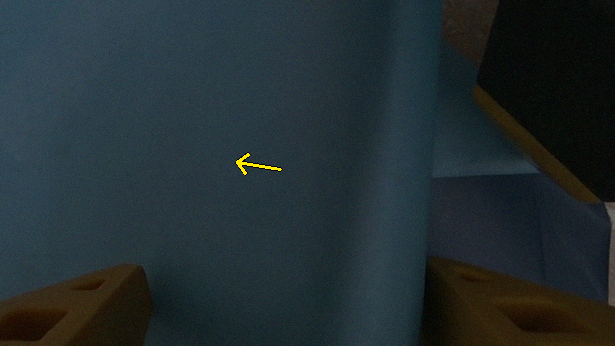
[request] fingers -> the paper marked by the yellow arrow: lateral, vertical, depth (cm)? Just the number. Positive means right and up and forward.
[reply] (-0.9, +2.5, +0.9)
